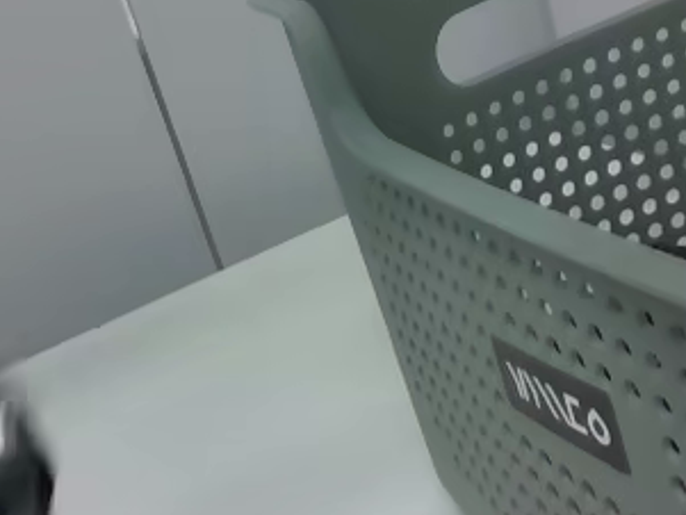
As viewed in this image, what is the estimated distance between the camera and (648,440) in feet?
0.99

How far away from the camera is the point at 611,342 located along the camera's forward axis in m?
0.30

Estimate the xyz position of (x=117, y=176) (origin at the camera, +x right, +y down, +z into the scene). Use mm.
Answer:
(-133, -48, 811)

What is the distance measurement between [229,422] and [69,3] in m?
0.29

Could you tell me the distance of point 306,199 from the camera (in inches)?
33.46

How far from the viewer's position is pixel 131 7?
78.0 centimetres

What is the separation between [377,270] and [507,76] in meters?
0.10

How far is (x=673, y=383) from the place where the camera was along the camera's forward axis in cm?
28.1

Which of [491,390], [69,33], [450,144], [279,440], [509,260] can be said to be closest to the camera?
[509,260]

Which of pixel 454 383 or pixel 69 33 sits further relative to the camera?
pixel 69 33

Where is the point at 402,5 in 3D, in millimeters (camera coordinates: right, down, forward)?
(20, -85, 470)

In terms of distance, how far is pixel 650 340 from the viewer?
0.28 metres

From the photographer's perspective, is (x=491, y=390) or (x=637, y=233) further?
(x=637, y=233)

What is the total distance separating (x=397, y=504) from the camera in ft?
1.65

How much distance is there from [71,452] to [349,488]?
0.15 m

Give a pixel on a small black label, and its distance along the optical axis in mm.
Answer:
(557, 411), 340 mm

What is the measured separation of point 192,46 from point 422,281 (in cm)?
43.6

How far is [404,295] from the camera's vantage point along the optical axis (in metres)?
0.42
